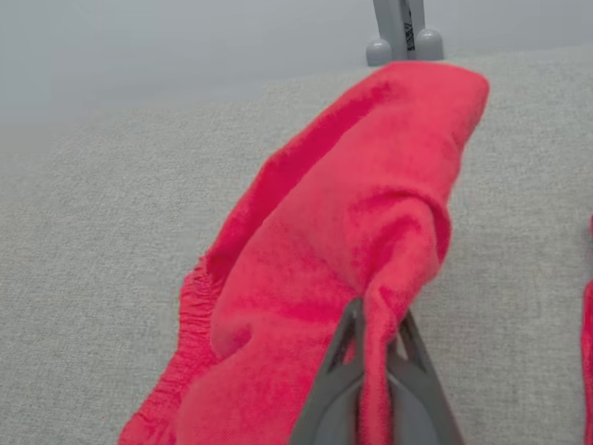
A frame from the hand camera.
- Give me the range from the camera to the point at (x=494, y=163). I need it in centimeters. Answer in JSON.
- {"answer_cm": 23.5}
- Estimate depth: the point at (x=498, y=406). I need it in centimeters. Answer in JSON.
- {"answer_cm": 15.3}
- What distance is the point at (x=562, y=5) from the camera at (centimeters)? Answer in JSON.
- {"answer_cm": 50.6}
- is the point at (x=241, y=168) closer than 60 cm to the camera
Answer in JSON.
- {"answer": true}
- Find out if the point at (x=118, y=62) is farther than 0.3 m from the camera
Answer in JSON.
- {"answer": true}
